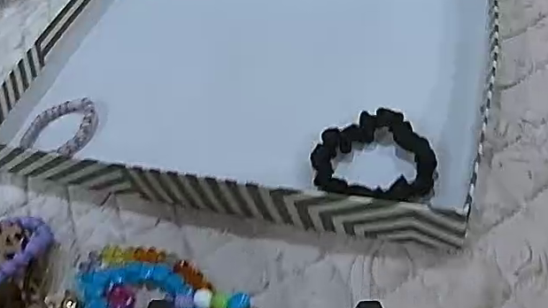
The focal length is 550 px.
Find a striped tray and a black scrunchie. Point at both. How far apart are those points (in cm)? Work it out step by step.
Striped tray: pixel (425, 224), depth ≈ 23.5 cm
Black scrunchie: pixel (336, 140), depth ≈ 29.0 cm
Difference across the image ≈ 5.2 cm
Depth difference = 29.0 − 23.5 = 5.5 cm
Distance = √(difference across the image² + depth difference²) = √(5.2² + 5.5²) = 7.6 cm
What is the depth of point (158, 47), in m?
0.41
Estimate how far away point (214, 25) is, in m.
0.40
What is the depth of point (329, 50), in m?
0.35
